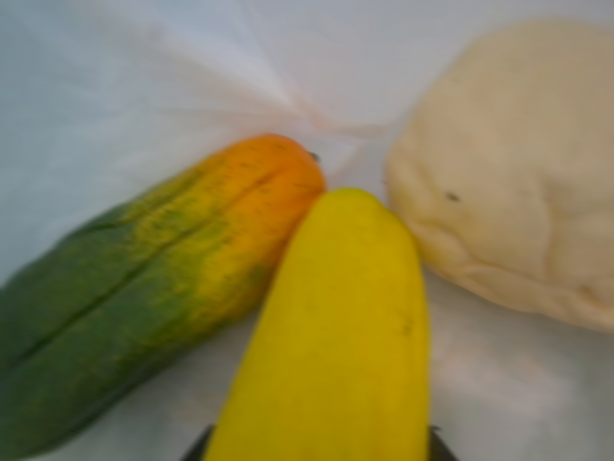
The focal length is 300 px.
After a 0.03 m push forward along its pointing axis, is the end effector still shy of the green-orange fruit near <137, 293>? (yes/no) no
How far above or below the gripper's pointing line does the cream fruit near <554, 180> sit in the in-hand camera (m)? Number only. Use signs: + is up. +0.074
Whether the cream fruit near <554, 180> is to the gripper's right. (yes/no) yes
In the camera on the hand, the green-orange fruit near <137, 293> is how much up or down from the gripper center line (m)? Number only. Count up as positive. +0.040
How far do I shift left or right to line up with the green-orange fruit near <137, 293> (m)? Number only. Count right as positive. -0.052
